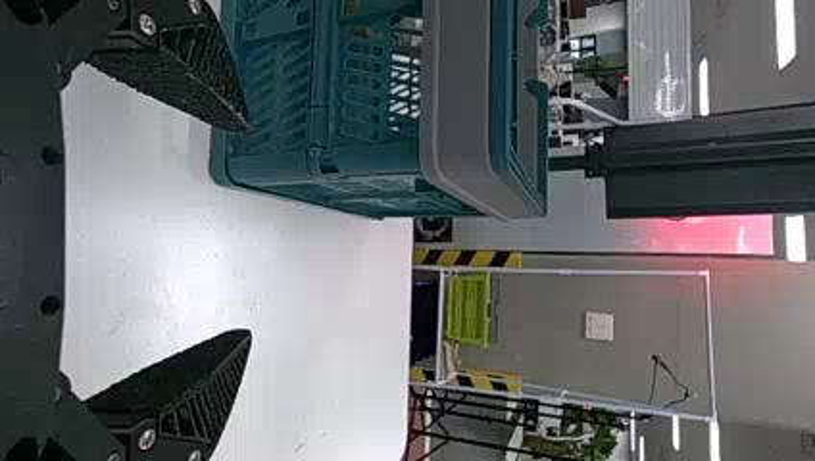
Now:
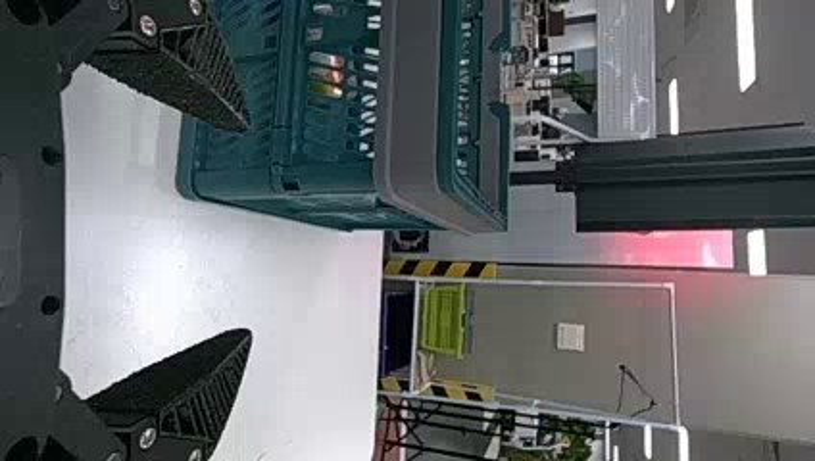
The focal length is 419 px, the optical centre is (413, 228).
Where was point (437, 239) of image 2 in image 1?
[460, 228]
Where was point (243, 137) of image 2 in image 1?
[277, 119]
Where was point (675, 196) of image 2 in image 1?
[713, 180]
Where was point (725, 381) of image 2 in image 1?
[765, 372]
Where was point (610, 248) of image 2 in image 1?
[640, 235]
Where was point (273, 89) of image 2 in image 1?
[308, 67]
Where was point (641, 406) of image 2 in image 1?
[673, 397]
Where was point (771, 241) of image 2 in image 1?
[809, 226]
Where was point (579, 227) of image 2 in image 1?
[609, 213]
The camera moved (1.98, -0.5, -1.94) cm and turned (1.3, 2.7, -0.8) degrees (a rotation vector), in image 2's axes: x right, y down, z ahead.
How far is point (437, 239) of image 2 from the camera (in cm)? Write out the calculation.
Match in image 1: (460, 228)
Lens distortion: small
Corrected for the turn = (460, 228) rotated by (-1.3, -2.7, 0.8) degrees = (440, 238)
Parallax in x = 440 - 437 = 3 px, too small to triangulate
Depth: about 241.4 cm
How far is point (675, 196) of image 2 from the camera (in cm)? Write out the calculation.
Match in image 1: (713, 180)
Lens distortion: small
Corrected for the turn = (713, 180) rotated by (-1.3, -2.7, 0.8) degrees = (684, 195)
Parallax in x = 684 - 675 = 9 px, too small to triangulate
Depth: about 137.7 cm
